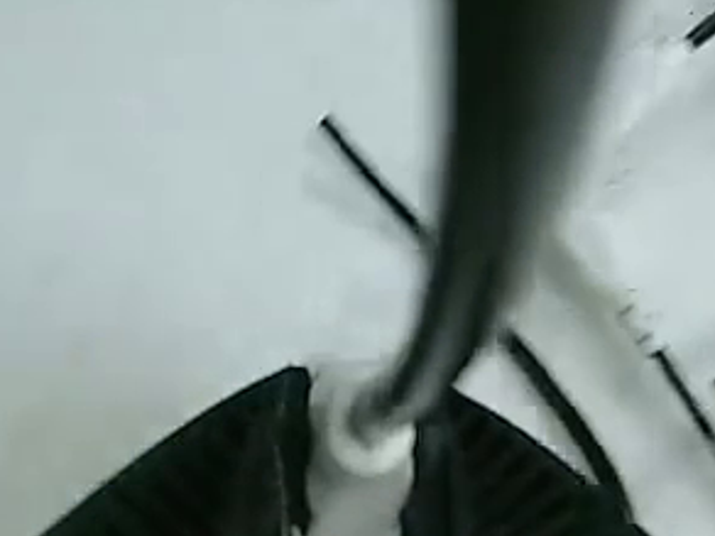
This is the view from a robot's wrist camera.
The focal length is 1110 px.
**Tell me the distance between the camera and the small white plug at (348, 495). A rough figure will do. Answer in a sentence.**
From the viewpoint of this photo, the small white plug at (348, 495) is 0.13 metres away.

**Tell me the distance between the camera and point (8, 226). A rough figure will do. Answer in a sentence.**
From the viewpoint of this photo, point (8, 226) is 0.30 metres away.

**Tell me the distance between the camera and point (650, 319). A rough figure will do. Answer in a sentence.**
From the viewpoint of this photo, point (650, 319) is 0.26 metres away.

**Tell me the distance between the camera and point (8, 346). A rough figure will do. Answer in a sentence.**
From the viewpoint of this photo, point (8, 346) is 0.28 metres away.

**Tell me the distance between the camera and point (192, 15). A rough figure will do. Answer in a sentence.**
From the viewpoint of this photo, point (192, 15) is 0.32 metres away.

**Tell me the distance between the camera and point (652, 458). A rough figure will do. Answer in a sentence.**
From the viewpoint of this photo, point (652, 458) is 0.24 metres away.

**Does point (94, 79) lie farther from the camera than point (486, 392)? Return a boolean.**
true

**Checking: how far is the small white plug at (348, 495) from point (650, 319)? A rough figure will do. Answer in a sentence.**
The 3D distance between the small white plug at (348, 495) and point (650, 319) comes to 0.15 metres.

